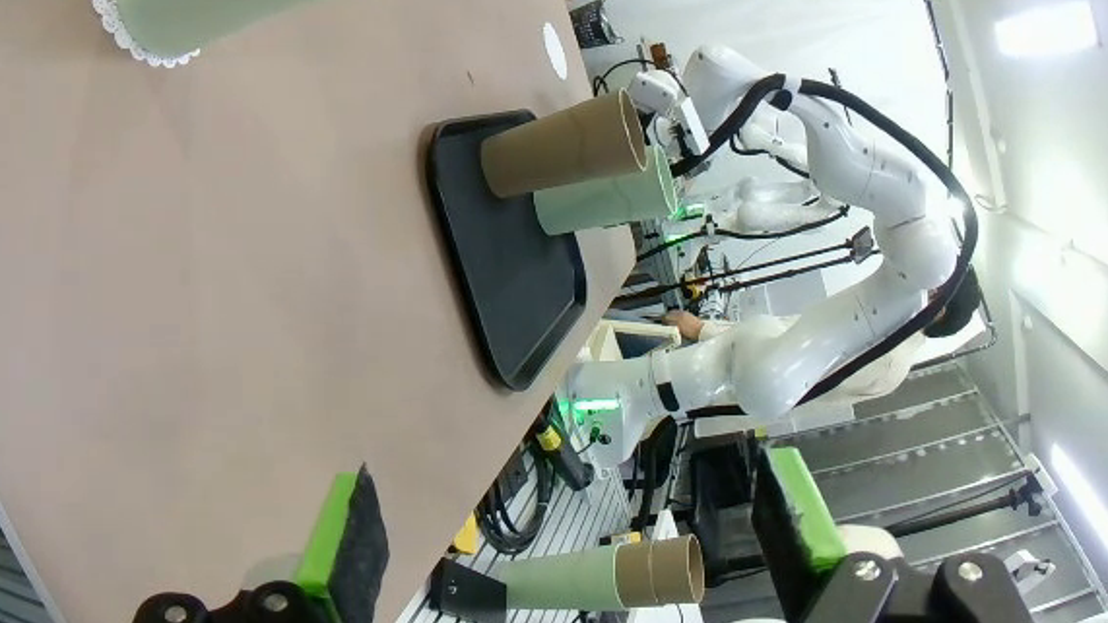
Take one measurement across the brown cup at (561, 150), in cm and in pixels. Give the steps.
True size ≈ 7.1 cm
Opposite edges: (553, 114), (570, 184)
Size in pixels = √((570 - 553)² + (184 - 114)²) = 72 px
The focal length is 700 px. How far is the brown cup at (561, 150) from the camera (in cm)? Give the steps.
Depth = focal length × true size / size in pixels = 700 × 7.1 / 72 = 69.0 cm
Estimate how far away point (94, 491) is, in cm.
23.3
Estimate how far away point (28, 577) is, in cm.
19.2
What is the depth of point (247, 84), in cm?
39.5
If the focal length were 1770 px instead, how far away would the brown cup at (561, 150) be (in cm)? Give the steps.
Depth = focal length × true size / size in pixels = 1770 × 7.1 / 72 = 174.5 cm
